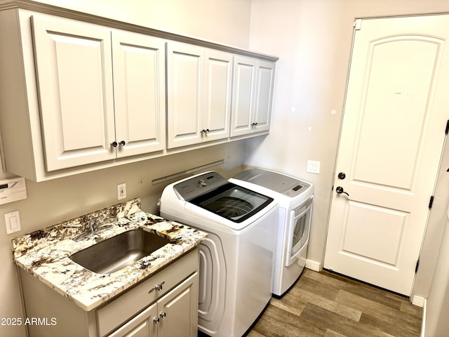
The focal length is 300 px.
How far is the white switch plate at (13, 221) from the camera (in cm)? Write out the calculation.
Edge pixels: (11, 212), (14, 232)
True span ≈ 10.4 cm
Span in the image = √((14 - 11)² + (232 - 212)²) = 20 px
Depth = focal length · true span / span in the image = 300 · 10.4 / 20 = 156.0 cm
